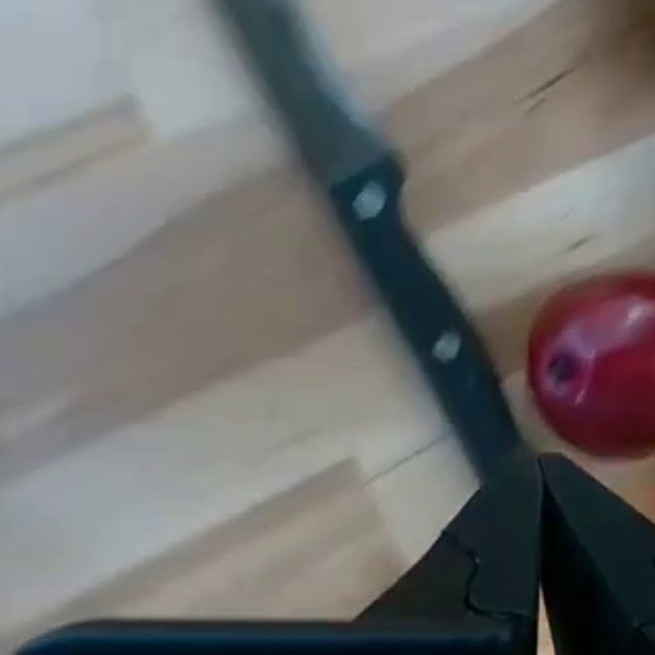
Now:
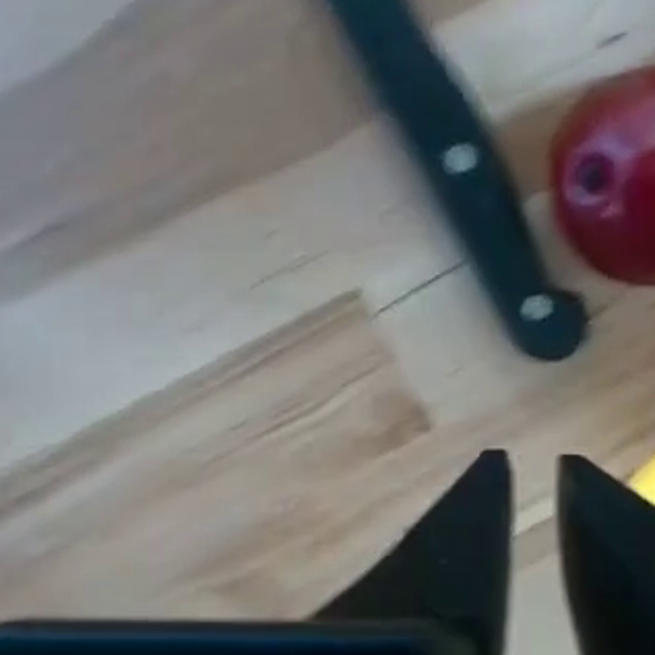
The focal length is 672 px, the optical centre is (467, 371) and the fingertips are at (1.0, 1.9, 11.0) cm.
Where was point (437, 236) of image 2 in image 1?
[425, 412]
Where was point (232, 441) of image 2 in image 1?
[229, 599]
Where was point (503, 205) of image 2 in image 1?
[484, 384]
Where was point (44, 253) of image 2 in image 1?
[68, 428]
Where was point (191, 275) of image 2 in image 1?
[199, 447]
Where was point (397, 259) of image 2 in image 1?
[390, 432]
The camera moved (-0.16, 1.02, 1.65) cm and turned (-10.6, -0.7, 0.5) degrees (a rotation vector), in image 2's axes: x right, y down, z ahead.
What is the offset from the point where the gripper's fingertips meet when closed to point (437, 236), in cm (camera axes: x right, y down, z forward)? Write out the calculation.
Same point in image 1: (425, 412)
Lens distortion: small
With the camera's turn undone = (425, 412) rotated by (10.6, 0.7, -0.5) degrees = (433, 288)
Disparity in y = 288 − 236 = 52 px
Pixels from centre = 288 − 371 = -83 px
Depth = (focal length × move down − pixels from centre × move ahead) / disparity = (672 × 1.02 − (-83) × 1.65) / 52 = (685.44 − (-136.95)) / 52 = 822.39 / 52 = 15.8 cm
Right of the camera = (x − centre x) × depth / focal length = (437 − 467) × 15.8 / 672 = -0.7 cm
Down from the camera = (y − centre y) × depth / focal length = (236 − 371) × 15.8 / 672 = -3.2 cm
Offset = (right, down, depth) − fingertips = (-0.7, -3.2, 15.8) − (1.0, 1.9, 11.0) = (-1.7, -5.1, 4.8) cm
Would closing now pinch that exact spot? no
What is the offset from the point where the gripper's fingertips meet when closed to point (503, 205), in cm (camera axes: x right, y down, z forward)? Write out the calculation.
Same point in image 1: (484, 384)
Lens distortion: small
With the camera's turn undone = (484, 384) rotated by (10.6, 0.7, -0.5) degrees = (492, 258)
Disparity in y = 258 − 205 = 53 px
Pixels from centre = 258 − 371 = -113 px
Depth = (focal length × move down − pixels from centre × move ahead) / disparity = (672 × 1.02 − (-113) × 1.65) / 53 = (685.44 − (-186.45)) / 53 = 871.89 / 53 = 16.5 cm
Right of the camera = (x − centre x) × depth / focal length = (503 − 467) × 16.5 / 672 = 0.9 cm
Down from the camera = (y − centre y) × depth / focal length = (205 − 371) × 16.5 / 672 = -4.1 cm
Offset = (right, down, depth) − fingertips = (0.9, -4.1, 16.5) − (1.0, 1.9, 11.0) = (-0.1, -6.0, 5.5) cm
Would closing now pinch that exact spot? no
